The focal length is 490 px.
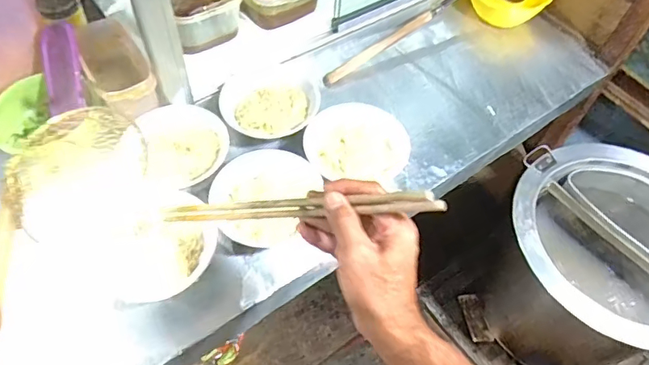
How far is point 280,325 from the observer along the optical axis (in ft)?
4.086

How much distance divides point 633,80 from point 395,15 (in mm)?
493

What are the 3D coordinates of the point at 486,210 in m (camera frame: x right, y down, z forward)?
(0.400, 0.069, 1.206)

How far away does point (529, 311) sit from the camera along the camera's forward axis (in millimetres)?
1144

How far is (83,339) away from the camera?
60.3 centimetres

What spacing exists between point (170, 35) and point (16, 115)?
306mm

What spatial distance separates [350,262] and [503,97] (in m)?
0.609

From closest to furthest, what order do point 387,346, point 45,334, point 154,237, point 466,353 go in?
point 387,346
point 45,334
point 154,237
point 466,353

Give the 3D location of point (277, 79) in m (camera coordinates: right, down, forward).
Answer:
(-0.080, -0.175, 0.828)

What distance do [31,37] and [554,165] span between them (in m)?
0.968

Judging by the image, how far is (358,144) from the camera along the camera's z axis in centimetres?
76.3

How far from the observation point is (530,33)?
3.264 feet

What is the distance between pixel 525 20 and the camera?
101.1cm

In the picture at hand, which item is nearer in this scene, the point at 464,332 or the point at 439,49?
the point at 439,49

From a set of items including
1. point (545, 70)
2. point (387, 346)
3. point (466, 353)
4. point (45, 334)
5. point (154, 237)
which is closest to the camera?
point (387, 346)

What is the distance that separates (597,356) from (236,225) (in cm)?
90.8

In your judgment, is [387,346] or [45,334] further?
[45,334]

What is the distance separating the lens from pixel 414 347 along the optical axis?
38.9cm

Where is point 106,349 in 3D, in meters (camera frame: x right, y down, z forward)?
(-0.271, 0.207, 0.605)

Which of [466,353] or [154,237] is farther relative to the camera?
[466,353]

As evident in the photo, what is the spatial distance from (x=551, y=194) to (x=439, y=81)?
35.5 centimetres

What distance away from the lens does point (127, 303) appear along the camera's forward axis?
2.086 feet

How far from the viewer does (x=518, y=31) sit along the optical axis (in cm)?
100.8
